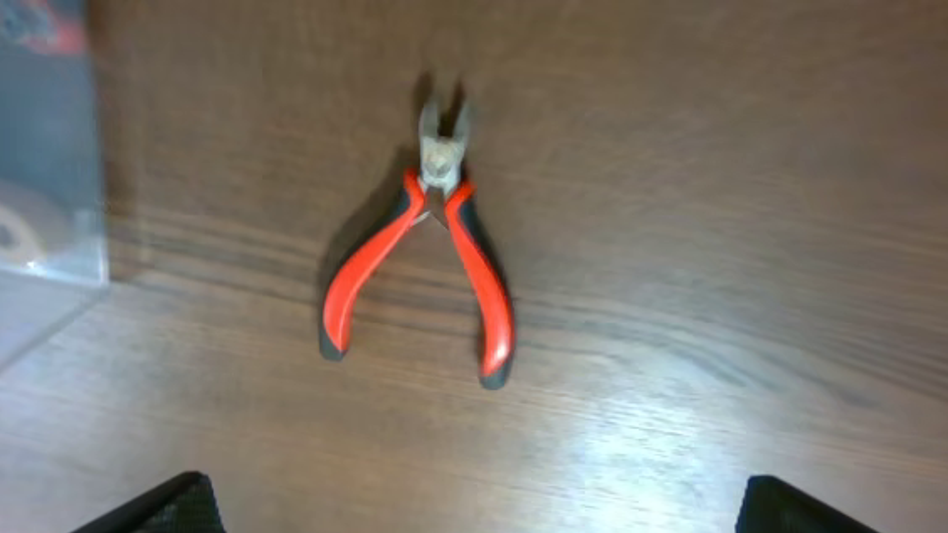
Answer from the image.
Alignment to the pliers, two components please: lateral and vertical. (Unit: cm) -> 1.1 to the left; 3.3 up
how far ahead of the gripper tips is the pliers along its axis
(Unit: cm) Just the number. -> 11.3
